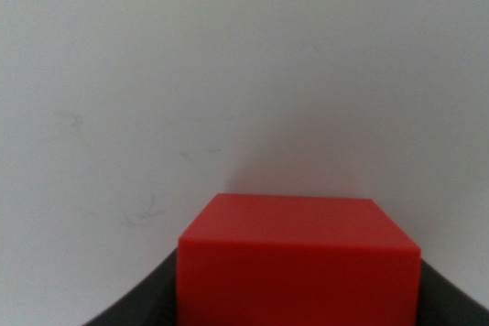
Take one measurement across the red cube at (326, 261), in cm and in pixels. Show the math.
Actual size ≈ 5.4 cm
Opposite edges: (177, 261), (420, 261)
Apparent size = 420 − 177 = 243 px
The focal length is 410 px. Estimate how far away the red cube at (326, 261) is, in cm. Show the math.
Depth = focal length × actual size / apparent size = 410 × 5.4 / 243 = 9.1 cm
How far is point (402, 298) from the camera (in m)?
0.091
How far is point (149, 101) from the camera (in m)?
0.150
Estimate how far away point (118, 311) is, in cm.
8.0
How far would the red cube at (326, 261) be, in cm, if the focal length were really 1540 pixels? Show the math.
Depth = focal length × actual size / apparent size = 1540 × 5.4 / 243 = 34.2 cm
